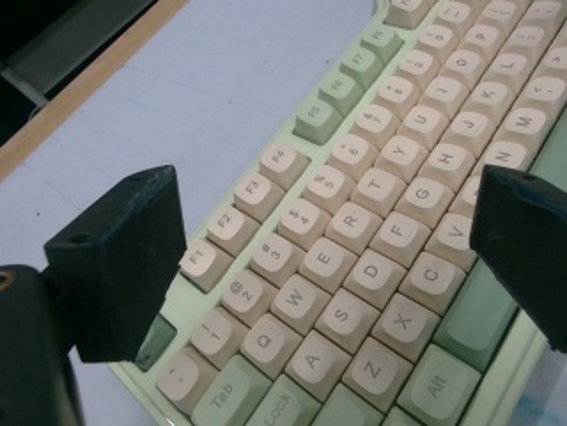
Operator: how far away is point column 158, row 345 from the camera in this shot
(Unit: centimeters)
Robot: 16 cm
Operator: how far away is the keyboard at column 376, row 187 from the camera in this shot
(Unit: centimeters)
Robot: 16 cm
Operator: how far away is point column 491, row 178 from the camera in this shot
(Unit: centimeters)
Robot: 9 cm
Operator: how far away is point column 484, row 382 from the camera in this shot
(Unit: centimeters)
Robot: 12 cm
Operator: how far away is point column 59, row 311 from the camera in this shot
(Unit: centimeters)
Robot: 7 cm
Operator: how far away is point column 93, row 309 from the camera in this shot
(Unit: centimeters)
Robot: 7 cm
